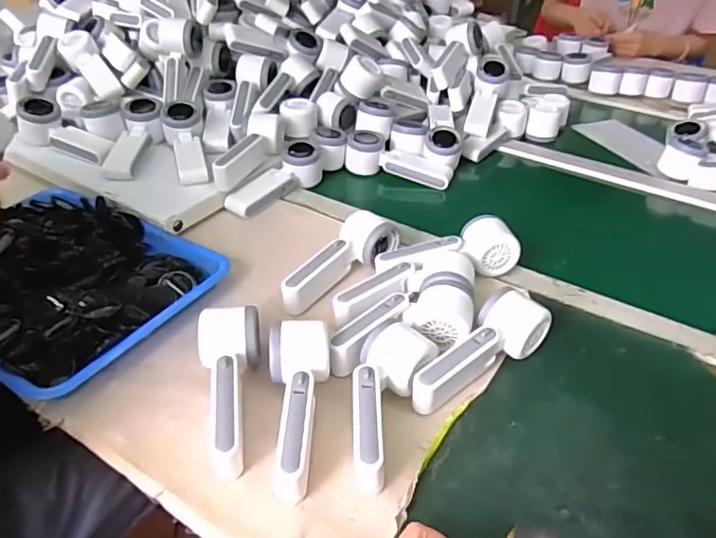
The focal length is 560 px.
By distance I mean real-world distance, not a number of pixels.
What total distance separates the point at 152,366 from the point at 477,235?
38.6cm

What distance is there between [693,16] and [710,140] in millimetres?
860

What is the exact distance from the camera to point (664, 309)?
0.892 m

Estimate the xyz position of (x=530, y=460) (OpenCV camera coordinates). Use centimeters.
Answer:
(14.8, 16.5, 48.0)

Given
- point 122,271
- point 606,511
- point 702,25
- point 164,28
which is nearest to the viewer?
point 606,511

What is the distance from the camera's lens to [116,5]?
1.042 meters

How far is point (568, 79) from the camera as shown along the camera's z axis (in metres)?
1.256

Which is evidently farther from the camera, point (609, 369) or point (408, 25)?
point (408, 25)

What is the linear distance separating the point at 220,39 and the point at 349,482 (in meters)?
0.776

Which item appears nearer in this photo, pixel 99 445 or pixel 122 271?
pixel 99 445

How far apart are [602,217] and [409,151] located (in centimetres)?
35.7

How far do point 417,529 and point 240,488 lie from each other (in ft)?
0.486

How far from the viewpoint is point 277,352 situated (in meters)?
0.509

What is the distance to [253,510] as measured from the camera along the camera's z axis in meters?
0.439

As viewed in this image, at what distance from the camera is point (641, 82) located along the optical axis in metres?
1.198

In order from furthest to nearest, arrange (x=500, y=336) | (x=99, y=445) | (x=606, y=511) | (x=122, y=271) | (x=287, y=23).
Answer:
(x=287, y=23), (x=122, y=271), (x=500, y=336), (x=99, y=445), (x=606, y=511)

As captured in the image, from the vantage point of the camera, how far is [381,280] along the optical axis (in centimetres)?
60.4

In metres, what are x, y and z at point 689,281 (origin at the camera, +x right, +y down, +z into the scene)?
(0.540, 0.021, 0.909)

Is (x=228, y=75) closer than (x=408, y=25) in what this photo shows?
Yes

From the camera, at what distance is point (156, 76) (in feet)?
3.177

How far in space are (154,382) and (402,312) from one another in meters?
0.253

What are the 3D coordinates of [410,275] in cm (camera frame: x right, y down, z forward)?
(5.8, 0.7, 62.1)

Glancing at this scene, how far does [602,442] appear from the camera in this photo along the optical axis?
492mm
